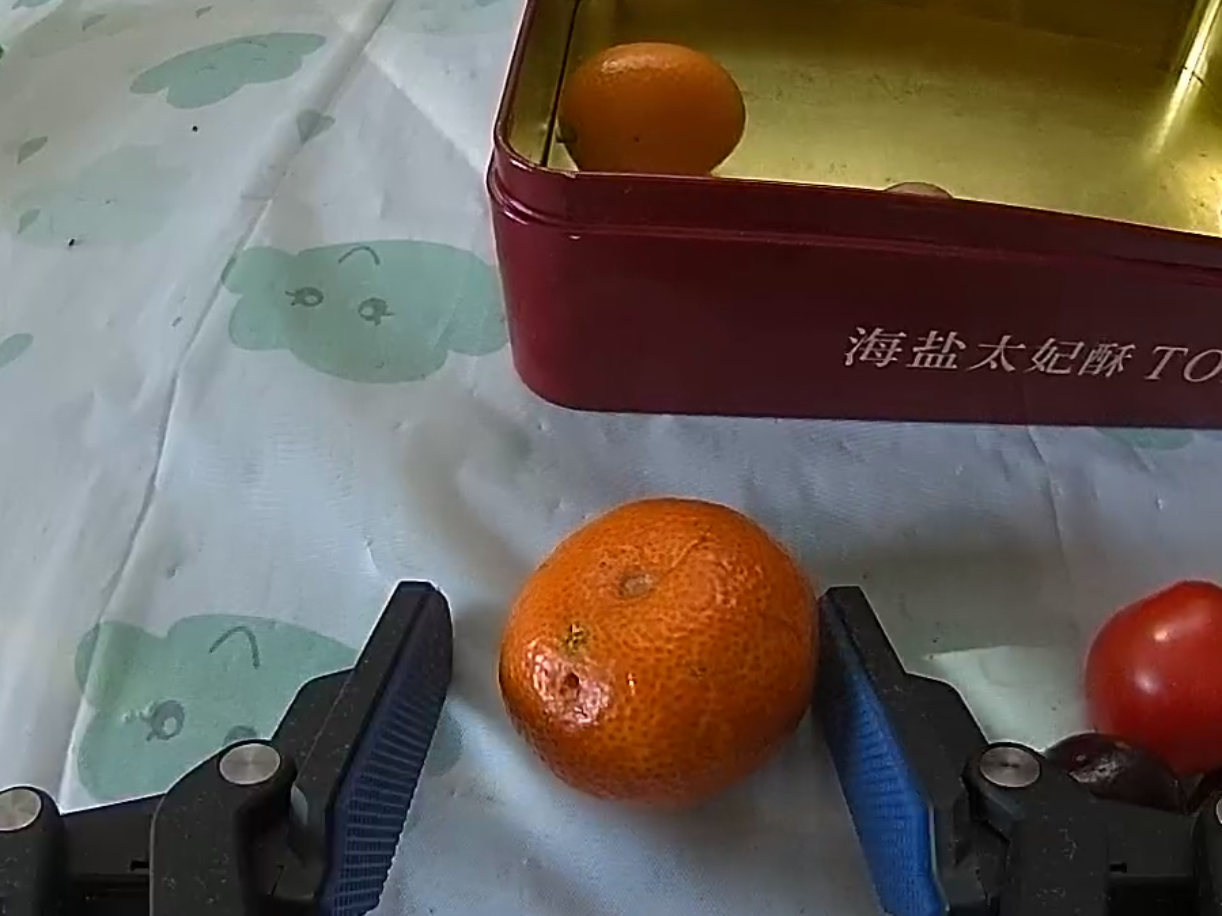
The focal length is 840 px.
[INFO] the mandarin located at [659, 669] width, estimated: 4.1 centimeters.
